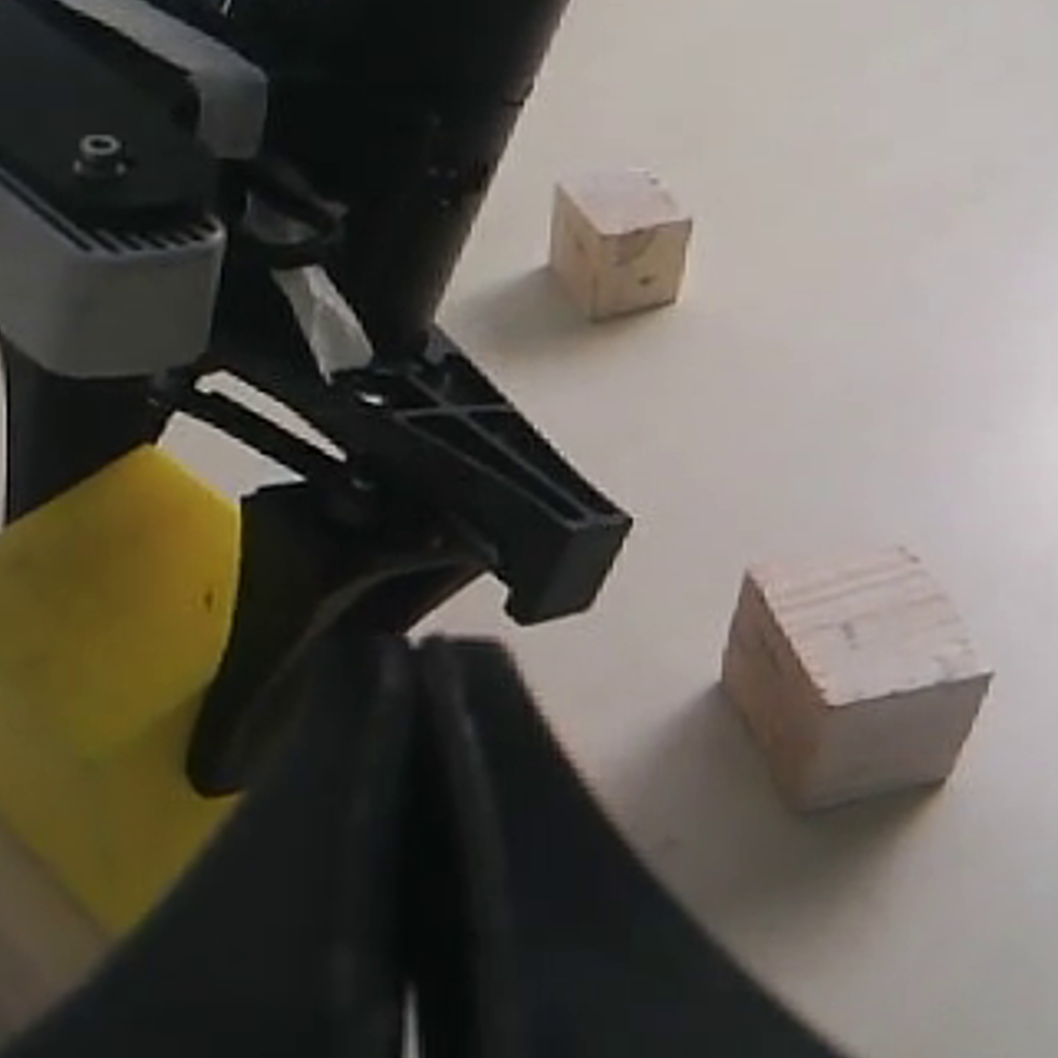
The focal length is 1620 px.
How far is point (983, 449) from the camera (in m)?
0.569
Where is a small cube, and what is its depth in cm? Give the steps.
Location: (855, 677)
Endpoints: (732, 700), (970, 648)
Span in the image = sqrt((970 - 732)**2 + (700 - 648)**2) = 244 px
Real span ~ 7.0 cm
Distance = focal length * real span / span in the image = 1620 * 7.0 / 244 = 46.5 cm
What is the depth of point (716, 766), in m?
0.463
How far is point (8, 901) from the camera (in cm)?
33.5
